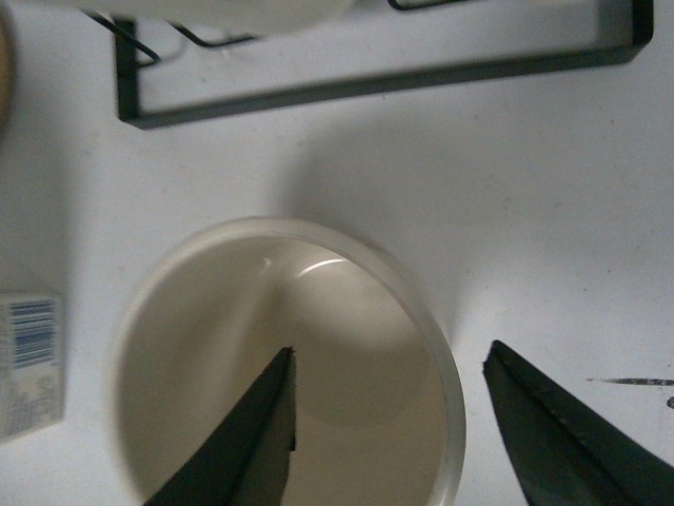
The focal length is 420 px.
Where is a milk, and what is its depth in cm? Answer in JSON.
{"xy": [31, 364], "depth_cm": 21.0}
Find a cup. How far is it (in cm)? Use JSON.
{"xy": [212, 317], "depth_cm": 15.2}
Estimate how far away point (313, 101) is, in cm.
19.4
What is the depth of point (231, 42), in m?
0.20
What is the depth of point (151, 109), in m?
0.21
